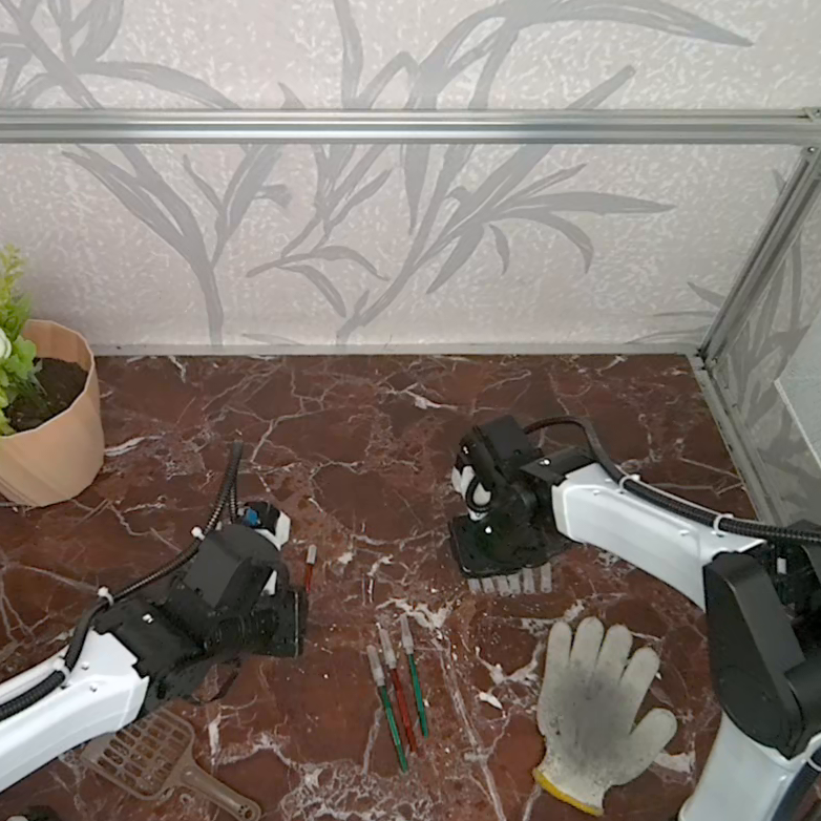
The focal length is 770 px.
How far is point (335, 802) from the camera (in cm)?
81.3
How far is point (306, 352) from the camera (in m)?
1.246
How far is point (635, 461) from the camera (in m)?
1.098
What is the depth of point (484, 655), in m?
0.917
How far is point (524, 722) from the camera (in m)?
0.865
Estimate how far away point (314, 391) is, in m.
1.184
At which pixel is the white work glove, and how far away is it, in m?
(595, 737), 0.849 m
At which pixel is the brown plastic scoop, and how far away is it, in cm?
(150, 754), 84.4 cm
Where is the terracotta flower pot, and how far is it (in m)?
(55, 447), 0.916 m
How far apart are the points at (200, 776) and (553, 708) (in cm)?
39.8
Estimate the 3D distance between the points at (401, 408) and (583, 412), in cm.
27.3
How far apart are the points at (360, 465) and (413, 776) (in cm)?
41.6
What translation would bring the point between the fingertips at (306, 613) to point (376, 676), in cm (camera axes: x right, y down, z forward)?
8.1, 8.7, 5.7
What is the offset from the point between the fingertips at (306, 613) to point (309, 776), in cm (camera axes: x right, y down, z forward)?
0.3, 17.3, -0.8
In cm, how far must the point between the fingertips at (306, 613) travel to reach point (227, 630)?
17.8
